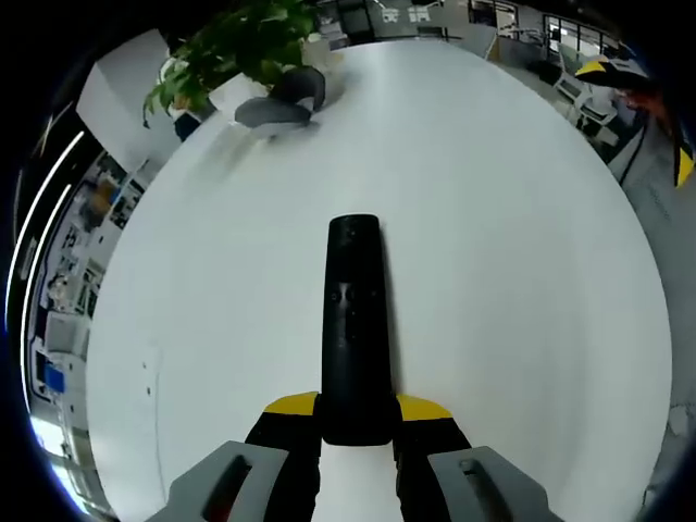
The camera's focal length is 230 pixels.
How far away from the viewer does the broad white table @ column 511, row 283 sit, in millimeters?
134 mm
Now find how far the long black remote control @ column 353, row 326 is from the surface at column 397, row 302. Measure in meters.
0.04 m
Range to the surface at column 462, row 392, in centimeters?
12 cm
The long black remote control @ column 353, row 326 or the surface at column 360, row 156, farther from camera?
the surface at column 360, row 156
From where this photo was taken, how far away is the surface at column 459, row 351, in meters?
0.13 m
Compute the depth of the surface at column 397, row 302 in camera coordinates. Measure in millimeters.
149 mm
